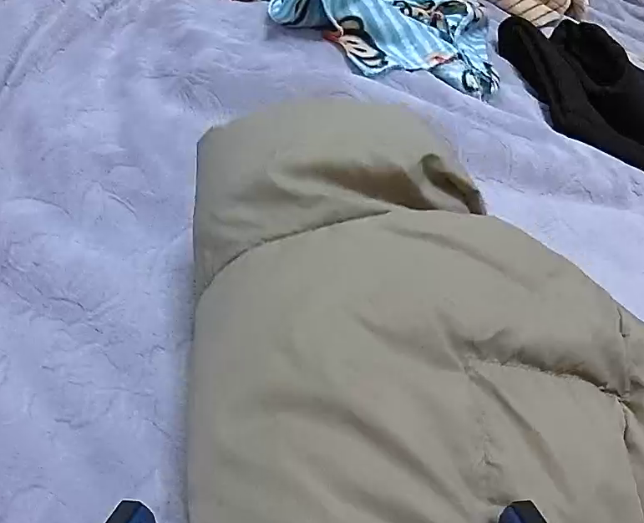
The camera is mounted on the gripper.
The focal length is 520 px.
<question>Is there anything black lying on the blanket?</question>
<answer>Yes, there is a black cloth item on the blanket.</answer>
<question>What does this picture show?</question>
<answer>A puffy tan item that looks like a padded jacket lies on a pale lavender blanket, with a blue striped cloth, a black cloth item and part of a striped tan item behind it.</answer>
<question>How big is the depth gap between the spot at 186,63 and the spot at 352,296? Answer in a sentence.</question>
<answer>The depth gap between the spot at 352,296 and the farther spot at 186,63 is 24.6cm.</answer>
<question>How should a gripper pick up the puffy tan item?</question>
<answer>Pinch a fold of the fabric gently and lift slowly.</answer>
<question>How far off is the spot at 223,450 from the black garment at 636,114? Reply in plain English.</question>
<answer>Straight-line distance, the black garment at 636,114 to the spot at 223,450: 58.4cm.</answer>
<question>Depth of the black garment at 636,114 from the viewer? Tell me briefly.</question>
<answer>The black garment at 636,114 is at a depth of 49.7cm.</answer>
